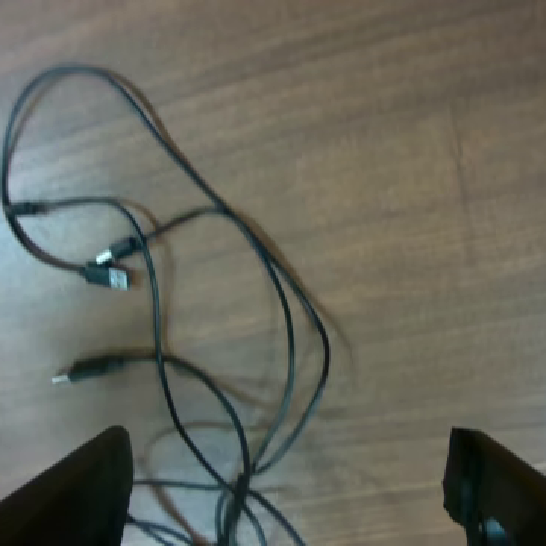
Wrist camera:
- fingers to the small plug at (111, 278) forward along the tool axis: 221 mm
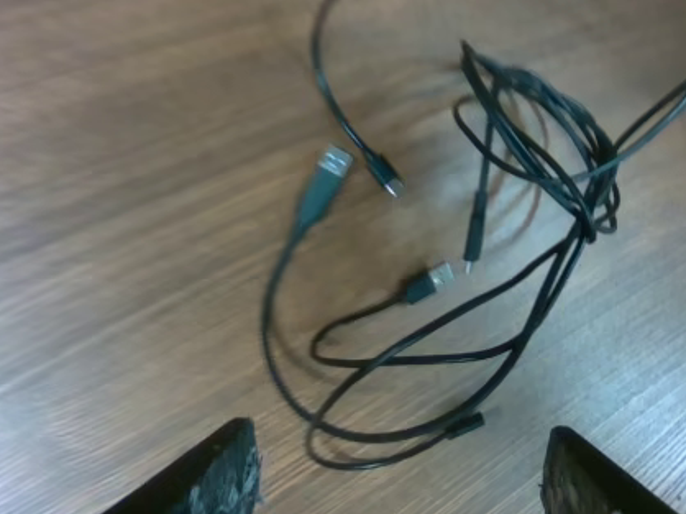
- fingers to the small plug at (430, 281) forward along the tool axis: 194 mm
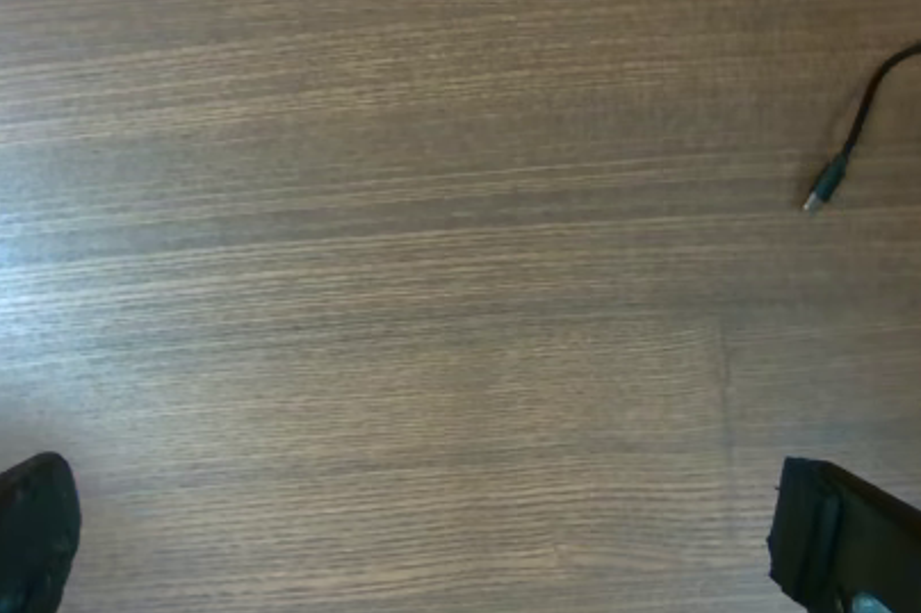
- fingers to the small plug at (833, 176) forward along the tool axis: 230 mm
